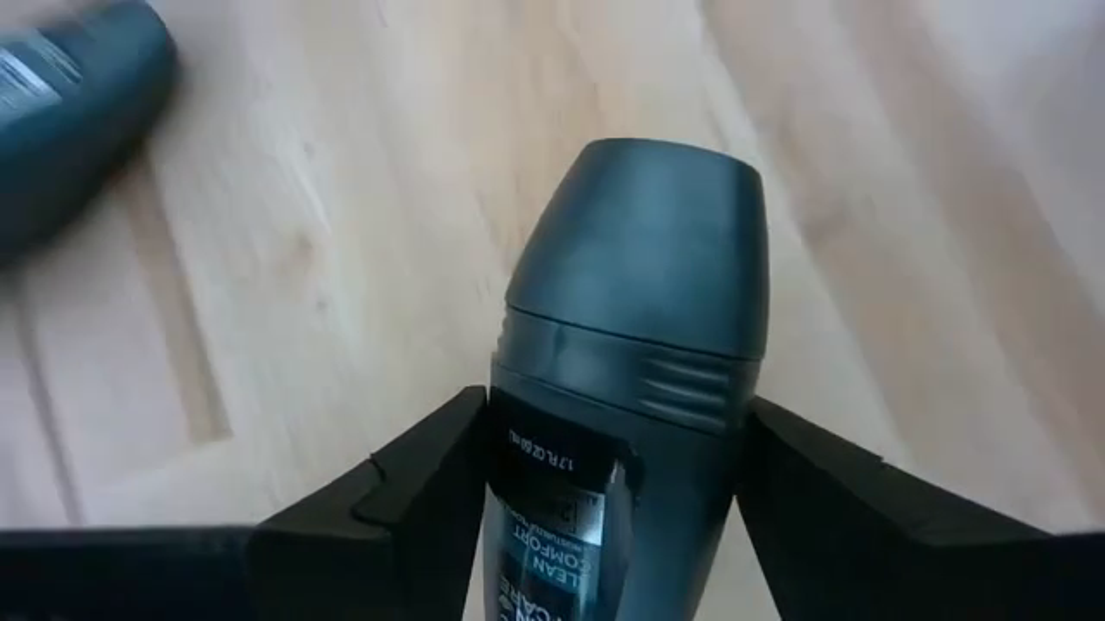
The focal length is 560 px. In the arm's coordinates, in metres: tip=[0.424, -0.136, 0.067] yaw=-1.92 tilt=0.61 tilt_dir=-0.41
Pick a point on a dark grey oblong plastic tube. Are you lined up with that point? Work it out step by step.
Dark grey oblong plastic tube: pixel (634, 337)
Spot straight below the gripper: (609, 413)
Error right in the image ≈ 0.000 m
Error up in the image ≈ 0.009 m
Image right, in the arm's axes = (cos(yaw), sin(yaw)) = (cos(-1.92), sin(-1.92)) = (-0.342, -0.940)
Image up, in the arm's axes = (-sin(yaw), cos(yaw)) = (0.940, -0.342)
Move = error right × image right + error up × image up = 0.000 × (-0.342, -0.940) + 0.009 × (0.940, -0.342) = (0.008, -0.003) m
Goal = tip + move = (0.424, -0.136) + (0.008, -0.003) = (0.432, -0.139) m
Distance to move = √(0.008² + (-0.003)²) = 0.009 m
Lined up (within 0.02 m)? 0.009 < 0.02, so yes
